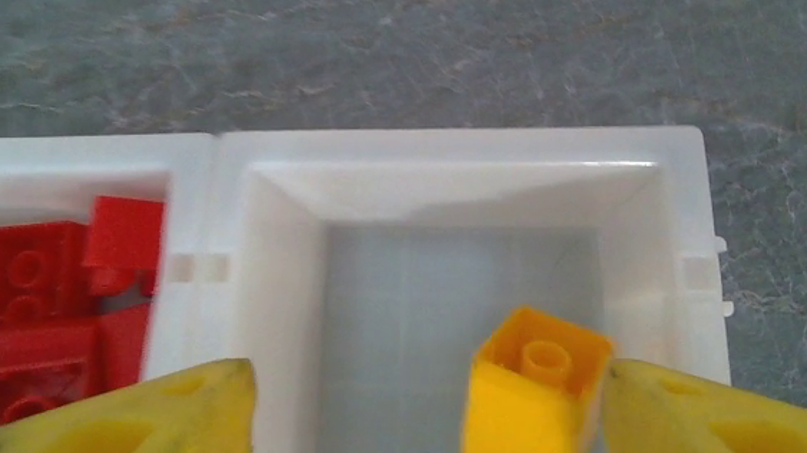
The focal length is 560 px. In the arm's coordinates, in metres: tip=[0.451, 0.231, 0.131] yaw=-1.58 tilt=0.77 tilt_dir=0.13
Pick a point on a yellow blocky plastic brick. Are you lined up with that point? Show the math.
Yellow blocky plastic brick: at (539, 367)
Where the gripper would land if lowered vertically: (470, 369)
Gap right in the picture ≈ 0.022 m
Gap up in the picture ≈ 0.001 m
Picture right, in the arm's axes = (cos(yaw), sin(yaw)) = (cos(-1.58), sin(-1.58)) = (-0.009, -1.000)
Picture up, in the arm's axes = (-sin(yaw), cos(yaw)) = (1.000, -0.009)
Move = gap right · picture right + gap up · picture up = 0.022 · (-0.009, -1.000) + 0.001 · (1.000, -0.009) = (0.001, -0.022) m
Target = tip + move = (0.451, 0.231) + (0.001, -0.022) = (0.452, 0.209) m
Distance to move = √(0.001² + (-0.022)²) = 0.022 m
Lined up (within 0.02 m)? 0.022 ≥ 0.02, so no
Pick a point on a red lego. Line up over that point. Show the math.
Red lego: at (32, 270)
Where the gripper would land if lowered vertically: (470, 369)
Gap right in the picture ≈ -0.152 m
Gap up in the picture ≈ 0.033 m
Picture right, in the arm's axes = (cos(yaw), sin(yaw)) = (cos(-1.58), sin(-1.58)) = (-0.009, -1.000)
Picture up, in the arm's axes = (-sin(yaw), cos(yaw)) = (1.000, -0.009)
Move = gap right · picture right + gap up · picture up = -0.152 · (-0.009, -1.000) + 0.033 · (1.000, -0.009) = (0.034, 0.152) m
Target = tip + move = (0.451, 0.231) + (0.034, 0.152) = (0.485, 0.383) m
Distance to move = √(0.034² + 0.152²) = 0.156 m
Lined up before moving (within 0.02 m)? 0.156 ≥ 0.02, so no
